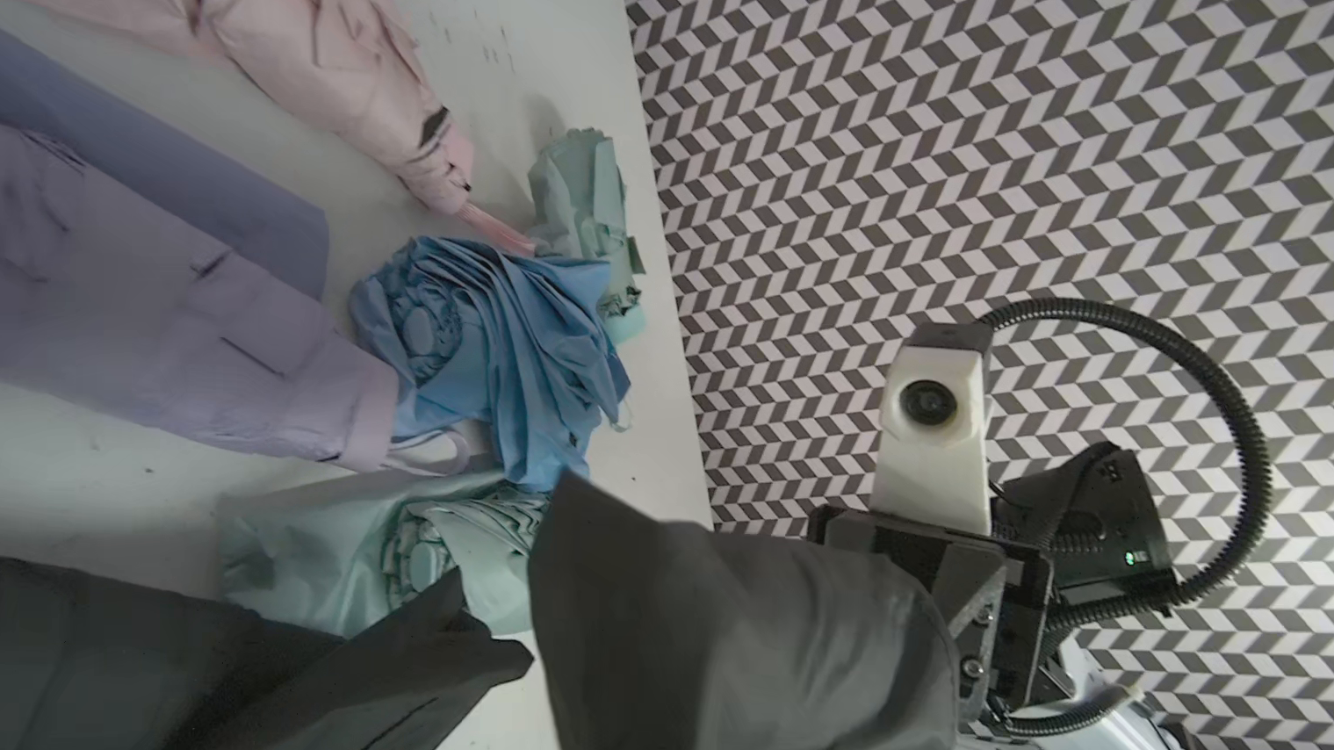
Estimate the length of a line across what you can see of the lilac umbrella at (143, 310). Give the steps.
Actual size ≈ 6.7 cm
Endpoints: (111, 416), (172, 215)
Size in pixels = √((172 − 111)² + (416 − 215)²) = 210 px
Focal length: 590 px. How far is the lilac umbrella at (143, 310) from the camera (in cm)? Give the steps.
Depth = focal length × actual size / size in pixels = 590 × 6.7 / 210 = 18.8 cm
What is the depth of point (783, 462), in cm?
79.4
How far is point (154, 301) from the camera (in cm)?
19.4
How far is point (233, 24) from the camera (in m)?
0.236
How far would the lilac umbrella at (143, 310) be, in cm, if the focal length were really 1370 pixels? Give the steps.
Depth = focal length × actual size / size in pixels = 1370 × 6.7 / 210 = 43.7 cm
